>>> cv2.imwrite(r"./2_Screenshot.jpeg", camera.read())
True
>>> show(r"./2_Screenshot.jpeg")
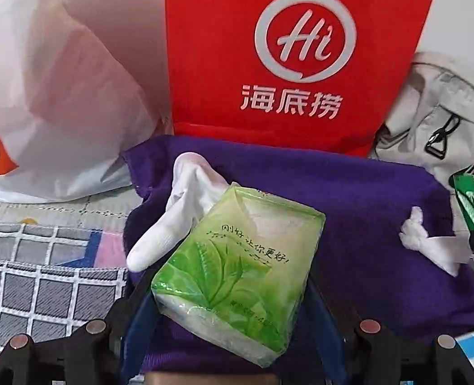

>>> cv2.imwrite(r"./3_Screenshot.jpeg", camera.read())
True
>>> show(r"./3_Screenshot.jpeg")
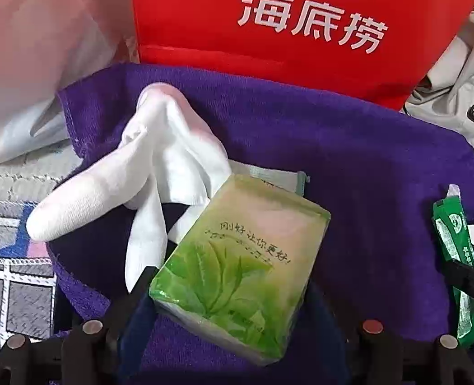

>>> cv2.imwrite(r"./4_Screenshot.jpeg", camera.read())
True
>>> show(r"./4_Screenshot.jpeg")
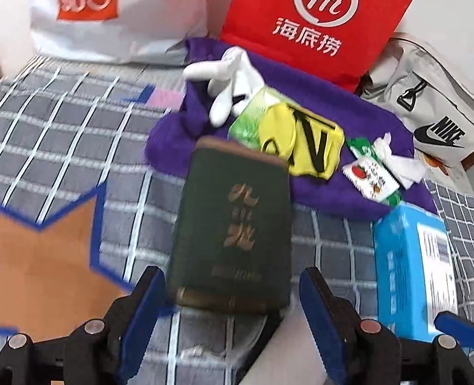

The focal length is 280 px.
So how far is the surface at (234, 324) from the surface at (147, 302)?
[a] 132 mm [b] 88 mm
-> a
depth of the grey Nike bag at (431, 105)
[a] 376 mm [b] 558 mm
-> a
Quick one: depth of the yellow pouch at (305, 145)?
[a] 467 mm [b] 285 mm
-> b
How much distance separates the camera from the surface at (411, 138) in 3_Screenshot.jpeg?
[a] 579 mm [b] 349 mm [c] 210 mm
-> c
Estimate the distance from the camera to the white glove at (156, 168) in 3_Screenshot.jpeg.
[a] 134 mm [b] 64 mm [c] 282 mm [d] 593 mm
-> a
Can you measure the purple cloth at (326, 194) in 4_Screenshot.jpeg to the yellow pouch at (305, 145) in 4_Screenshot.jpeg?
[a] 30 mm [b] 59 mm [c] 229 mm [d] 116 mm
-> b
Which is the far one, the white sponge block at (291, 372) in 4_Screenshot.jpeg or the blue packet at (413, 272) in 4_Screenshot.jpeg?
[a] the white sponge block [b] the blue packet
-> b
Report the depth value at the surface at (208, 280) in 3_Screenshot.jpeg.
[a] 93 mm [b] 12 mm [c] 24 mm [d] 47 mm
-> a
